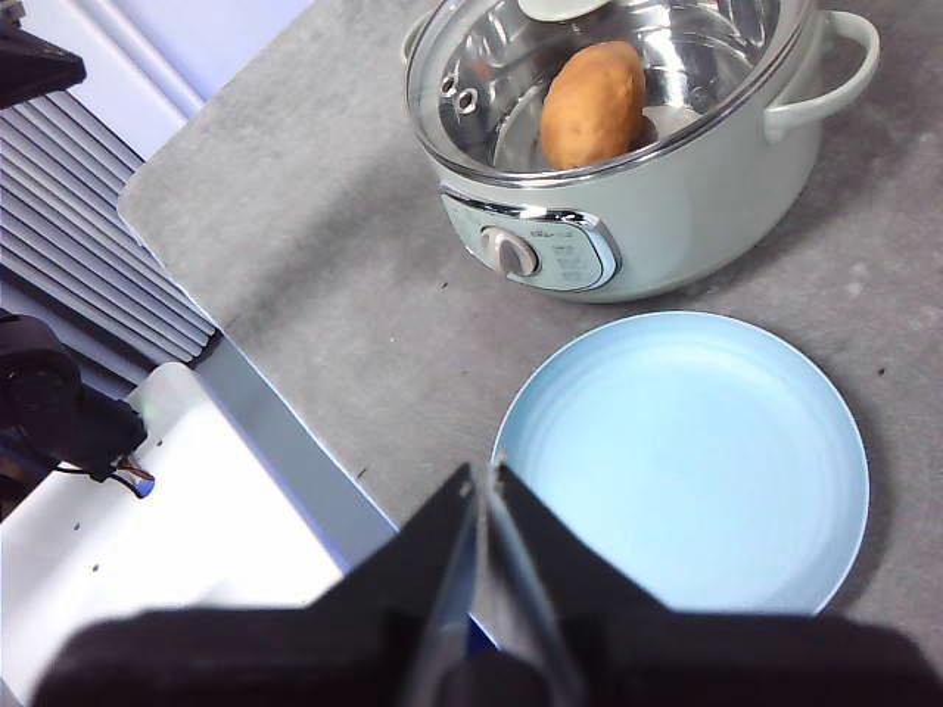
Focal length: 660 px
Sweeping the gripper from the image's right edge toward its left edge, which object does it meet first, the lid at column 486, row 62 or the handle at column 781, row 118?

the handle

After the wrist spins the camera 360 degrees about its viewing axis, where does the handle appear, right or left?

right

